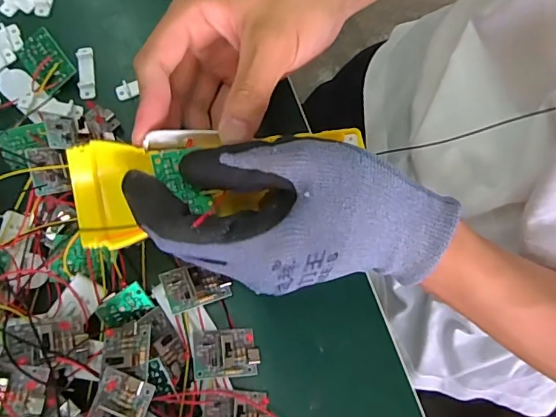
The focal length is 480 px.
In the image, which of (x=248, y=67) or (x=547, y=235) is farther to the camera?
(x=547, y=235)

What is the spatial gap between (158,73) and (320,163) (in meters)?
0.096

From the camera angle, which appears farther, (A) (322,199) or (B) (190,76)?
(B) (190,76)

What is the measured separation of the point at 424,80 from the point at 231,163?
216 mm

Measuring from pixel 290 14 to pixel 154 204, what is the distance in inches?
4.65

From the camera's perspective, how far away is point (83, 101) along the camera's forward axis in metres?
0.304

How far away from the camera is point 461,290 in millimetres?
257

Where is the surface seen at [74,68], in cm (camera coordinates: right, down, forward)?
(-12.9, -8.8, 30.0)

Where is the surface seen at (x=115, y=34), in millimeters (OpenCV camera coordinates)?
(-109, -117, 320)

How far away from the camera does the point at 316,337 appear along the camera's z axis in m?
0.276

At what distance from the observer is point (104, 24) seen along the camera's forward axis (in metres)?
0.322

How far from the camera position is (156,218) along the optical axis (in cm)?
21.4

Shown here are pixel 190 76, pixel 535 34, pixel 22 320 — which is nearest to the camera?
pixel 22 320

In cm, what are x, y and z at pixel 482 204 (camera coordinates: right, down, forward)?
(13.8, -0.3, 32.0)

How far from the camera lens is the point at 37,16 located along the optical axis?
0.321m

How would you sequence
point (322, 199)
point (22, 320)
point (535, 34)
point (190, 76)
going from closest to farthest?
point (322, 199)
point (22, 320)
point (190, 76)
point (535, 34)

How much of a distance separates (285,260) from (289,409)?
9.8 cm

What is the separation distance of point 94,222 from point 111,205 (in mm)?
12

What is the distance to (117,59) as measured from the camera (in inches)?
12.32

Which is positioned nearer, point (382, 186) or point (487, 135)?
point (382, 186)

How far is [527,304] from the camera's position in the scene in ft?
0.832

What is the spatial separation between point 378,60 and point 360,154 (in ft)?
0.816

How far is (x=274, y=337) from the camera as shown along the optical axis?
27.4 cm
